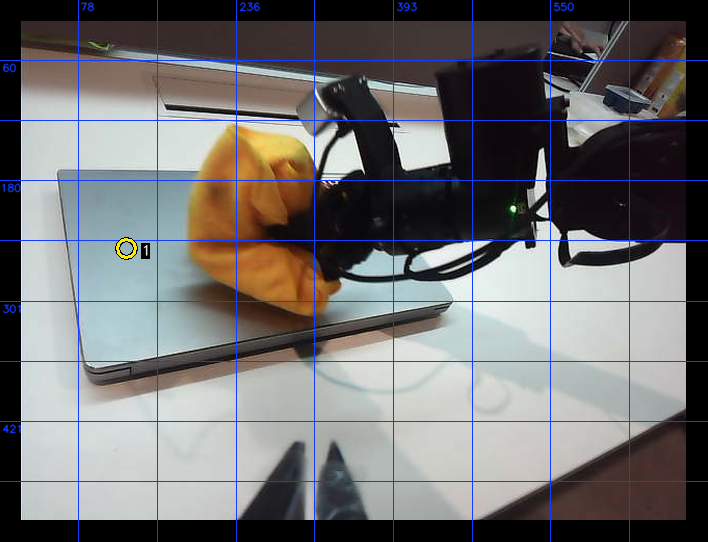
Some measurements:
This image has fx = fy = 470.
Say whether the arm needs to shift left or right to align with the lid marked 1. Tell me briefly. The answer is left.
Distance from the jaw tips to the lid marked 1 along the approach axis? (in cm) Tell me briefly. Roughly 28.6 cm ahead of the tips.
